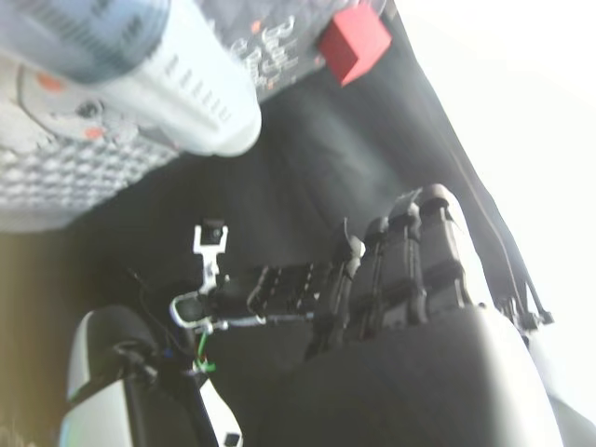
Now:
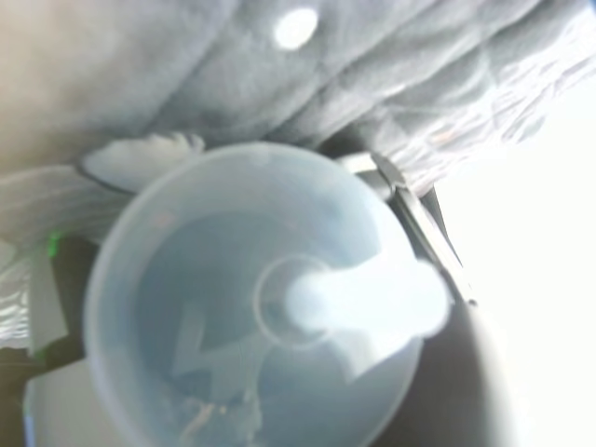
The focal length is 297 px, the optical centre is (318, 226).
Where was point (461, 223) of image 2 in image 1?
[428, 38]
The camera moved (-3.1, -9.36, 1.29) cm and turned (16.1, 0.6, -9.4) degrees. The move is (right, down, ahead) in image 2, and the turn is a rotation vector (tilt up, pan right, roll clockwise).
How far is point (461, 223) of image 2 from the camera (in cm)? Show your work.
In image 1: (428, 38)
Lens distortion: too large to triangulate
Estimated depth ≈ 38.3 cm
